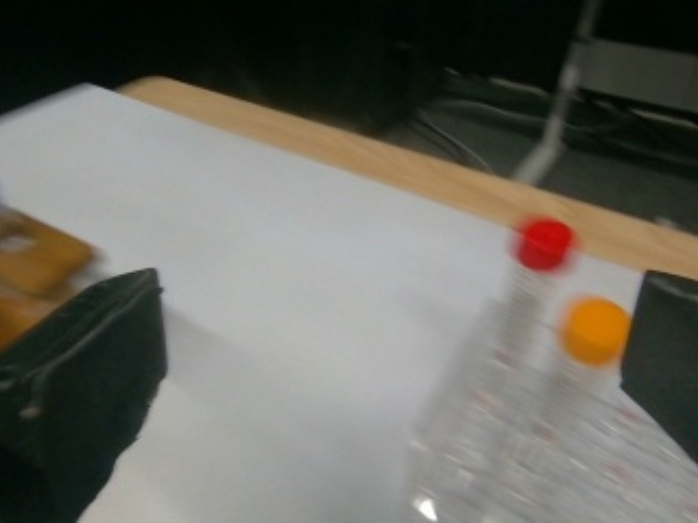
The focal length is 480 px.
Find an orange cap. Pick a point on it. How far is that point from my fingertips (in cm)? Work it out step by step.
Where the fingertips would meet: pixel (381, 288), depth: about 11.2 cm
Orange cap: pixel (596, 323), depth: about 14.4 cm
Ahead = object depth - fingertip depth = 14.4 - 11.2 = 3.2 cm
Right of the fingertips: about 6.8 cm
Down from the fingertips: about 1.3 cm
Total distance = sqrt(ahead^2 + right^2 + down^2) = sqrt(3.2^2 + 6.8^2 + 1.3^2) = 7.6 cm
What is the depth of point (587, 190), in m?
1.47
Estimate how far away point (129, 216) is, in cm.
38.9
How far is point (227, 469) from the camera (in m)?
0.23
